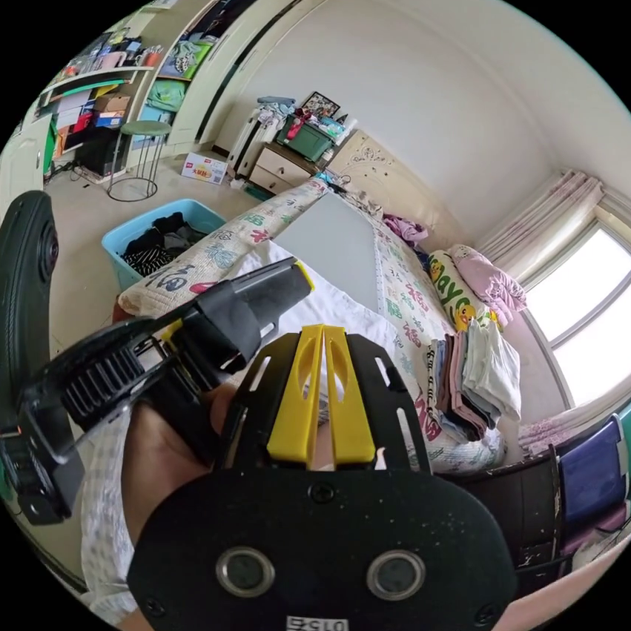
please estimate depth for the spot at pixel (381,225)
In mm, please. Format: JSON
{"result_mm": 2449}

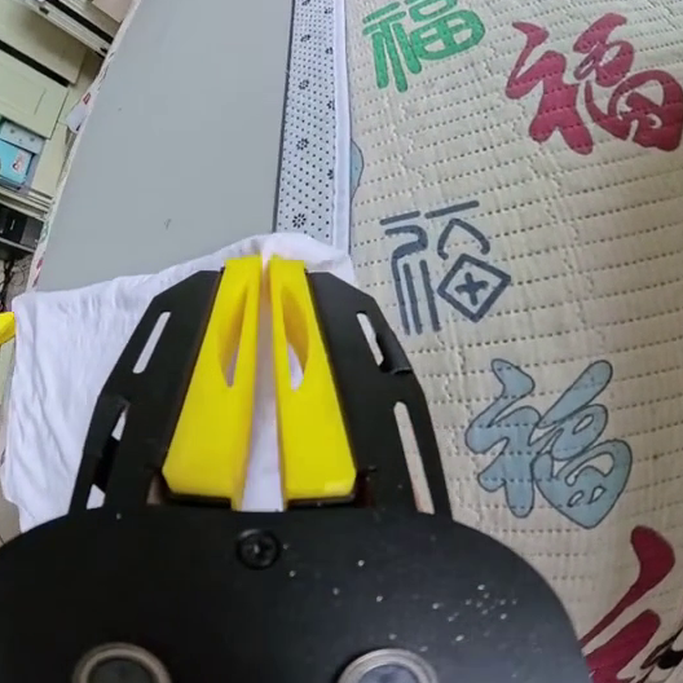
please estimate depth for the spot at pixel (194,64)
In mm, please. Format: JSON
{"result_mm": 427}

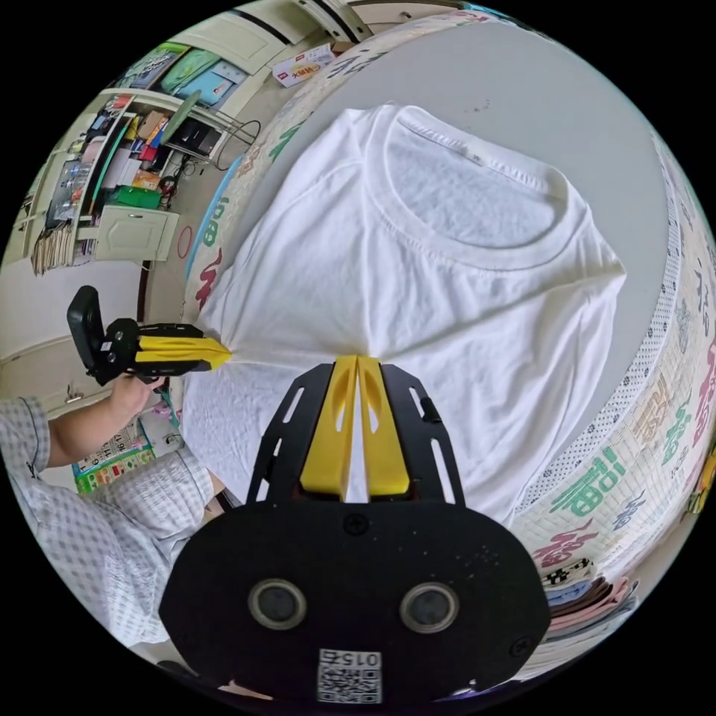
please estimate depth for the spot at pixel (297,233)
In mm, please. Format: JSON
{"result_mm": 258}

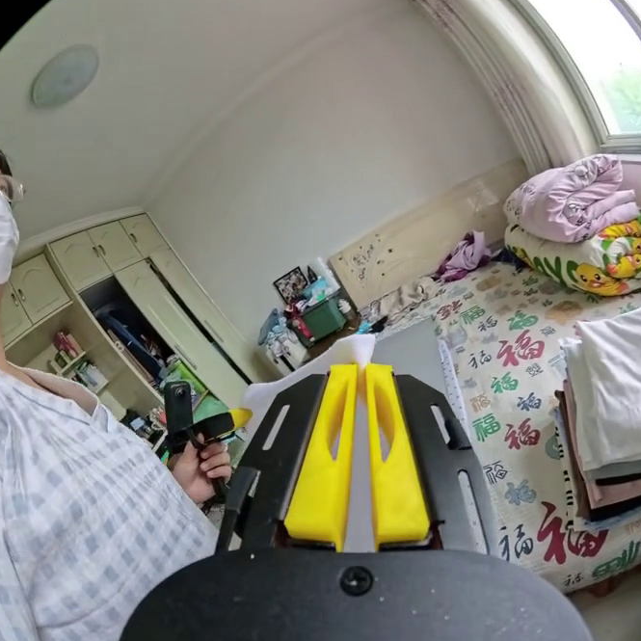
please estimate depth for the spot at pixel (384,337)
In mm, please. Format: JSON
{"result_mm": 2470}

